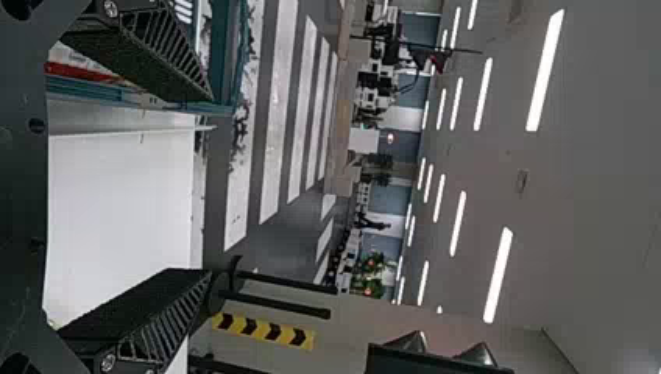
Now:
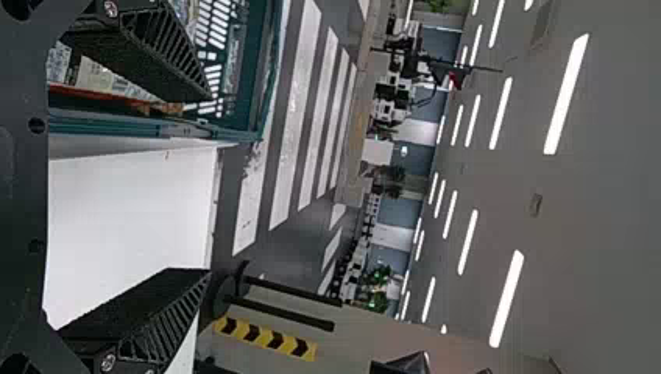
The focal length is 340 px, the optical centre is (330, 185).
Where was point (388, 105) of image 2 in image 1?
[372, 92]
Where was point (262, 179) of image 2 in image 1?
[249, 173]
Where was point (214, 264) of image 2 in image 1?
[206, 260]
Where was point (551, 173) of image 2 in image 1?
[536, 150]
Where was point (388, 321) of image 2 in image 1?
[384, 305]
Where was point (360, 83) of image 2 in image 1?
[342, 71]
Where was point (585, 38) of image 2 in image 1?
[561, 13]
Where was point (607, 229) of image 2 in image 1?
[590, 200]
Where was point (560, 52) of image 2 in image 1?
[537, 29]
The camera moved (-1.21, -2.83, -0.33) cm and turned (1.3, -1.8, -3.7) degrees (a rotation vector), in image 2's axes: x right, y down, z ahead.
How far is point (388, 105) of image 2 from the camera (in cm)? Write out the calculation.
In image 1: (372, 92)
Lens distortion: small
With the camera's turn undone = (372, 92) rotated by (-1.3, 1.8, 3.7) degrees = (388, 103)
Parallax in y = 103 - 105 = -2 px, too small to triangulate
Depth: about 895.0 cm
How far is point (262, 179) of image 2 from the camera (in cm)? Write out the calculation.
In image 1: (249, 173)
Lens distortion: small
With the camera's turn undone = (249, 173) rotated by (-1.3, 1.8, 3.7) degrees = (261, 176)
Parallax in y = 176 - 179 = -3 px, too small to triangulate
Depth: about 289.5 cm
